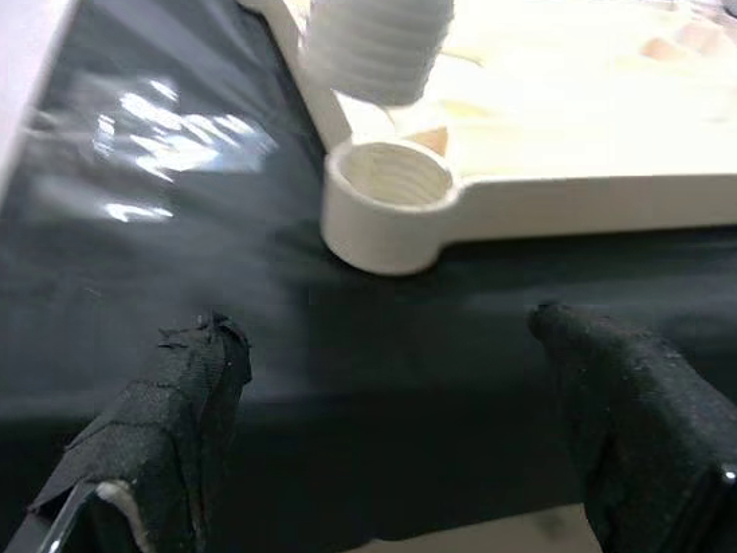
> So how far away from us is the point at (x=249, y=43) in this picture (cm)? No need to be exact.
Around 37 cm.
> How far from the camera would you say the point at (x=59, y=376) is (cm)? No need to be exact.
Around 16 cm.
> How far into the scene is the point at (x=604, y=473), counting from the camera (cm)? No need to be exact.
Around 8 cm.
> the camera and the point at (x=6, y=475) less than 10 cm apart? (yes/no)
No.
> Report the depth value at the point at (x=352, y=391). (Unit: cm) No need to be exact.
Around 18 cm.
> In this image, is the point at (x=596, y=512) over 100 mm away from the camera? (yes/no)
No.
